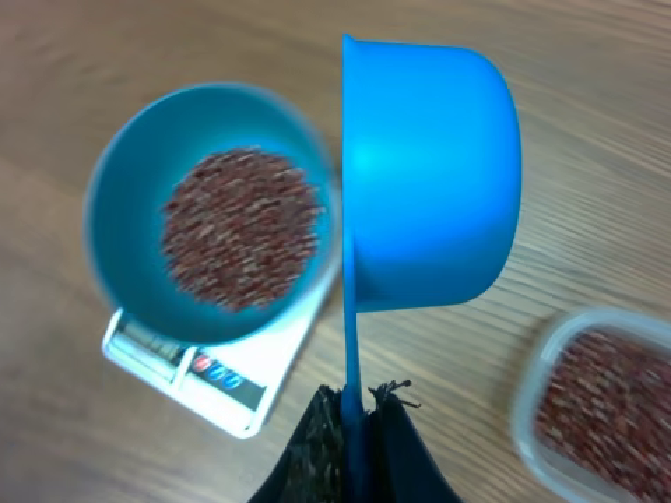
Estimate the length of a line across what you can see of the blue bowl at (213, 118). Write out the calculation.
Actual size ≈ 16.3 cm
Opposite edges: (125, 126), (297, 298)
Apparent size = √((297 - 125)² + (298 - 126)²) = 243 px
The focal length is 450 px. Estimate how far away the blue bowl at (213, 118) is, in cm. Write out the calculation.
Distance from the camera = focal length × actual size / apparent size = 450 × 16.3 / 243 = 30.2 cm
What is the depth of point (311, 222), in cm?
33.0
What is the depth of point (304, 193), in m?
0.331
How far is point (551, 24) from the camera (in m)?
0.368
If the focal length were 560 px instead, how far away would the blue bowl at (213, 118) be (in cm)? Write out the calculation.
Distance from the camera = focal length × actual size / apparent size = 560 × 16.3 / 243 = 37.6 cm
